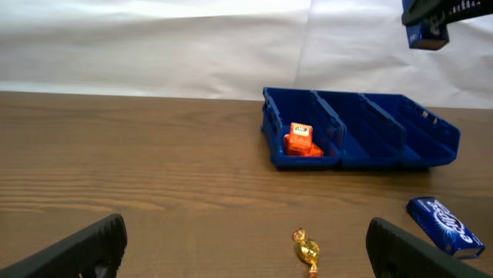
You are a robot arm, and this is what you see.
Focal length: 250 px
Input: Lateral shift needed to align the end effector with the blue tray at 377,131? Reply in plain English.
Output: Roughly 21.7 centimeters to the right.
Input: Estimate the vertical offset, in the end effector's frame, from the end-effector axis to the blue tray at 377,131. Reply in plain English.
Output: Move 10.7 centimeters down.
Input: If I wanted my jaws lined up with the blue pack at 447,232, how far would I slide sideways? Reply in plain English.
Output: Should be 23.1 centimeters to the right.
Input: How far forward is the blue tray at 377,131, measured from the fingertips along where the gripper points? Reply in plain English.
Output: 33.8 centimeters.
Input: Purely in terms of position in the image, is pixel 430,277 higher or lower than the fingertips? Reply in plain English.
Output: Pixel 430,277 is lower in the image.
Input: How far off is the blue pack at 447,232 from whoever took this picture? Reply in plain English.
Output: I'd say 28.8 centimeters.
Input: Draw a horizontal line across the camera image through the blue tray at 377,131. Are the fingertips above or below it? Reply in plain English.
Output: The fingertips appear below the blue tray at 377,131 in the camera image.
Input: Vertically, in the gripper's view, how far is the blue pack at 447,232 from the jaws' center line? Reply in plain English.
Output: Around 15.0 centimeters down, I think.
